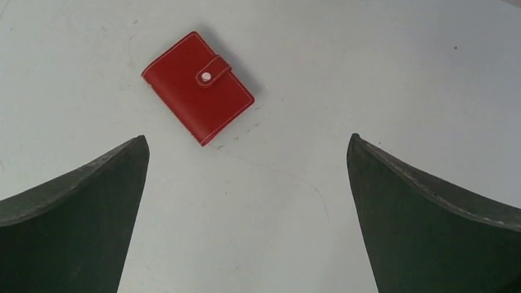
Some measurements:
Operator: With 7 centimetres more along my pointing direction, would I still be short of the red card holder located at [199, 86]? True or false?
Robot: true
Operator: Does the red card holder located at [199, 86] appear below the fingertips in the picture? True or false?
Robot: false
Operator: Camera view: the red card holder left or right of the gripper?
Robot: left
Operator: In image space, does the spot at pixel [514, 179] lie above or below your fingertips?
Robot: below
